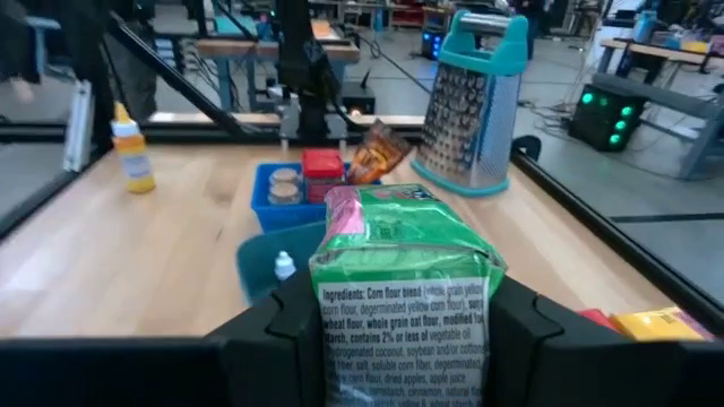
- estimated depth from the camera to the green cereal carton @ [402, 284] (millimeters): 73
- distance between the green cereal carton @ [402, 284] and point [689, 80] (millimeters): 4157
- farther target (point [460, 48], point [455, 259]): point [460, 48]
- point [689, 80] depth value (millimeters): 3035
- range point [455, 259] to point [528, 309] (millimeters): 16
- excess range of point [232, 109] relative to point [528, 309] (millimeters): 1821
